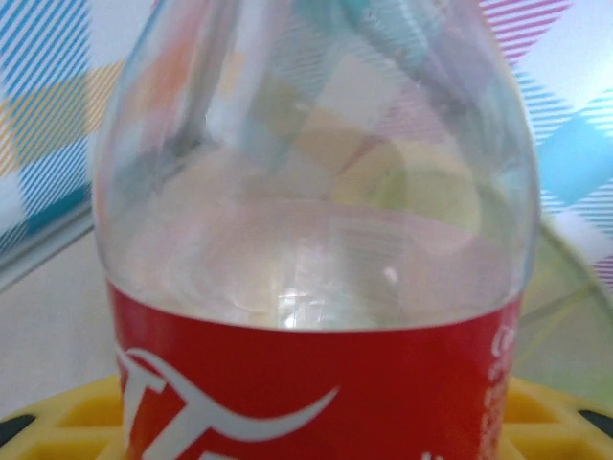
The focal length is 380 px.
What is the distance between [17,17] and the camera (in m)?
0.282

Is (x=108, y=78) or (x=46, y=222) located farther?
(x=46, y=222)

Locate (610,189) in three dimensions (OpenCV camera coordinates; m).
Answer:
(0.368, -0.050, 0.442)

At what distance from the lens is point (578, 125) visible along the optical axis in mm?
418

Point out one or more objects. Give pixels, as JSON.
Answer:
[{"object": "red label", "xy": [317, 382]}]

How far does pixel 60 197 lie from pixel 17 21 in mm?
242

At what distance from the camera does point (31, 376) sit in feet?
1.144

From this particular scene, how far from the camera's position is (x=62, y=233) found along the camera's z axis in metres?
0.461

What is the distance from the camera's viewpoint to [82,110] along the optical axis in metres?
0.408

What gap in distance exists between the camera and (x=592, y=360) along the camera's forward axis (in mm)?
312

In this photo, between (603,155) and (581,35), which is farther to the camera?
(603,155)

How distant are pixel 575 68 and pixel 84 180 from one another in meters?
0.595

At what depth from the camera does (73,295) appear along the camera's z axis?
0.405 meters

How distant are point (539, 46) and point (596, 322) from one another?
28.2 centimetres

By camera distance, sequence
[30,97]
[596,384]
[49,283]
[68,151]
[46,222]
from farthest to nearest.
[46,222] → [68,151] → [49,283] → [30,97] → [596,384]

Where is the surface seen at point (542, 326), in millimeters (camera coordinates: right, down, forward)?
(230, 91, 355)

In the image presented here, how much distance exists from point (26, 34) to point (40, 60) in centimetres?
2.9

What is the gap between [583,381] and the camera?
1.016 feet
